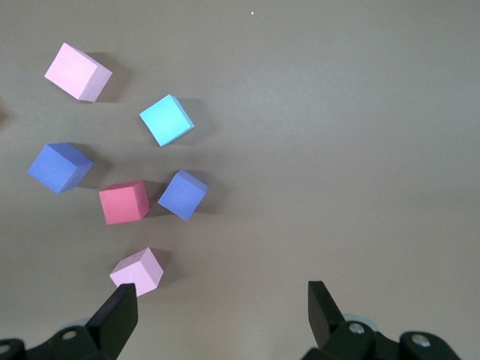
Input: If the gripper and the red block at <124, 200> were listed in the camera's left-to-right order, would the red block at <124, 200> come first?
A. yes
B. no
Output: A
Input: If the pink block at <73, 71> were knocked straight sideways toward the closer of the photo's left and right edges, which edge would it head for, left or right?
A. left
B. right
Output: A
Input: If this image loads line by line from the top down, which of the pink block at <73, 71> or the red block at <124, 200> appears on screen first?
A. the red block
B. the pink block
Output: B
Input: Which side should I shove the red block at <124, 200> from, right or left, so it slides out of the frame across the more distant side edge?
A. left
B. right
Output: A
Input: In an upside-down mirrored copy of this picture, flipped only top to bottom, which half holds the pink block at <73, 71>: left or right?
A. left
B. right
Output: A
